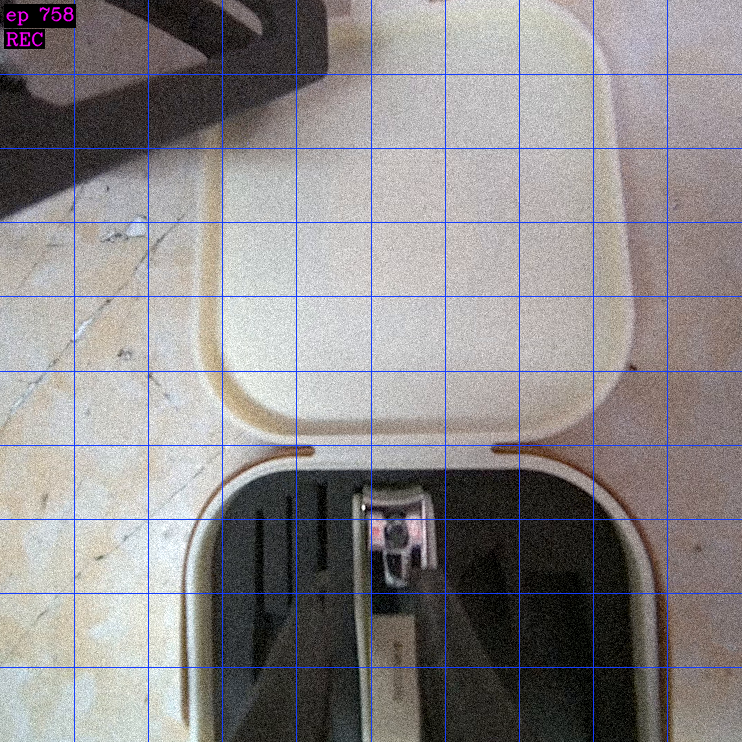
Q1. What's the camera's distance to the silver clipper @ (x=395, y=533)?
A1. Roughly 4.6in

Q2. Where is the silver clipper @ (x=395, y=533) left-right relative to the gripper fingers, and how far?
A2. 0.3in to the right

